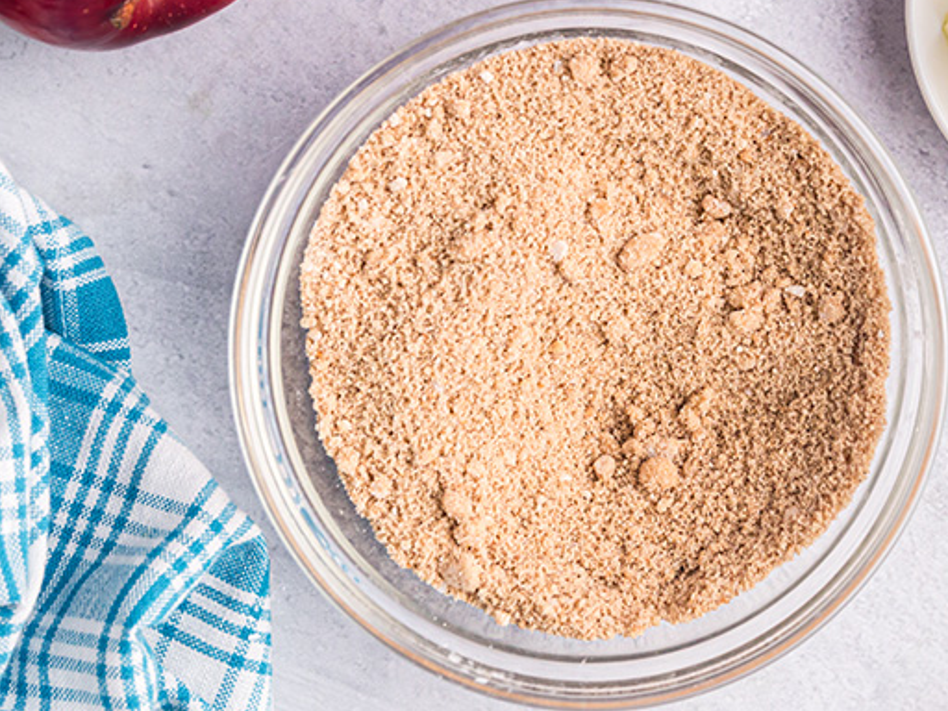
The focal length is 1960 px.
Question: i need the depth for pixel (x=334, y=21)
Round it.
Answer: ~40 centimetres

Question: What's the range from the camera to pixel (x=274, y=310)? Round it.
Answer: ~39 centimetres

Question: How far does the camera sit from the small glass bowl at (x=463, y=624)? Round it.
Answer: ~40 centimetres

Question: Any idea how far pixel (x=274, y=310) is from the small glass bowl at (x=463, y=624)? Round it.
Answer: ~7 centimetres

